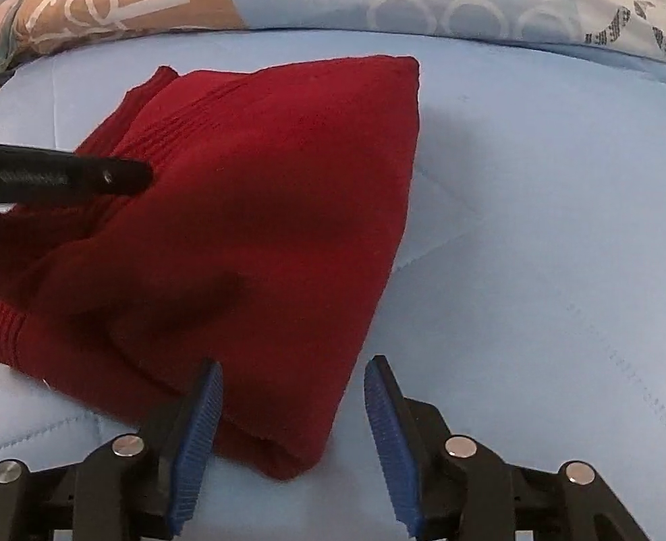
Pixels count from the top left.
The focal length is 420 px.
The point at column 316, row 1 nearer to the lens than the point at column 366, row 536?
No

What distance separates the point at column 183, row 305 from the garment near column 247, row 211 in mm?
Approximately 42 mm

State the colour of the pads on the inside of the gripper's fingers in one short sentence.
The pads on the gripper's fingers are blue.

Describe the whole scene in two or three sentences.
A folded piece of red fabric with ribbed edging lies on a light blue quilted surface, with patterned fabric along the far edge. A dark gripper with two blue-padded fingers is open in the foreground. Another dark, rod-like object reaches in from the left over the red fabric.

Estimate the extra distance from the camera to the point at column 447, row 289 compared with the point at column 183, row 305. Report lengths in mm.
Approximately 71 mm

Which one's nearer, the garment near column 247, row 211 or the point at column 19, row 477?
The point at column 19, row 477

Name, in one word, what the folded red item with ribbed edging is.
Garment

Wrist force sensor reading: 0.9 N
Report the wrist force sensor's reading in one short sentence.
The wrist force sensor reads 0.9 N.

